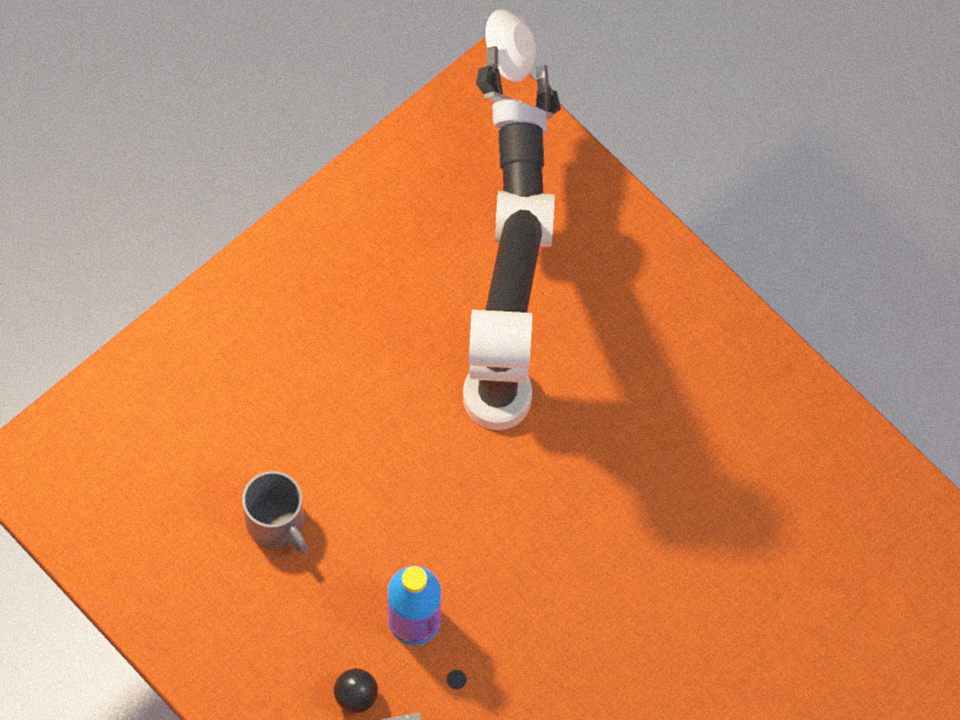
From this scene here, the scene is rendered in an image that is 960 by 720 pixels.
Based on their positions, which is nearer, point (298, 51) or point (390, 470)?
point (390, 470)

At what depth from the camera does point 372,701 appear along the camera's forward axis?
4.34 m

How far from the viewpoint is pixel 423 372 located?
14.940 feet

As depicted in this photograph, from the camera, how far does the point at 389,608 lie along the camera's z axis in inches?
170.85

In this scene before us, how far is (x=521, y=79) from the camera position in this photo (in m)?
4.58

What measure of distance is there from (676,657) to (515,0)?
68.02 inches

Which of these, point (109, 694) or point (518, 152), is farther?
point (109, 694)

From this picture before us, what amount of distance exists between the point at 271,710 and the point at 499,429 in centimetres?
48.1

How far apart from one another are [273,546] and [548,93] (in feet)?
2.33

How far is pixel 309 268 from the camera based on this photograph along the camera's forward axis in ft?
15.12

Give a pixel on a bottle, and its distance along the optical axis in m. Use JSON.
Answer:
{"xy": [414, 605], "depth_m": 4.290}

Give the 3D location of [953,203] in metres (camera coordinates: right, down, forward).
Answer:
(0.780, -0.258, 5.677)

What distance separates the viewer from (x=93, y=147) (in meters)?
5.69

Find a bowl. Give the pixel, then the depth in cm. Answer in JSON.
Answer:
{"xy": [511, 44], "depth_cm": 454.3}

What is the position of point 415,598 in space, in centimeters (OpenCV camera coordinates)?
(-8.0, 29.7, 428.4)

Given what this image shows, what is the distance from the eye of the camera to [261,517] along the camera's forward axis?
4.47 meters

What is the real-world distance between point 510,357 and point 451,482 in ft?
1.08

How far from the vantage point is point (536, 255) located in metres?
4.42

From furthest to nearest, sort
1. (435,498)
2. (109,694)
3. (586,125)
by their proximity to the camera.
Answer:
(586,125) > (109,694) > (435,498)
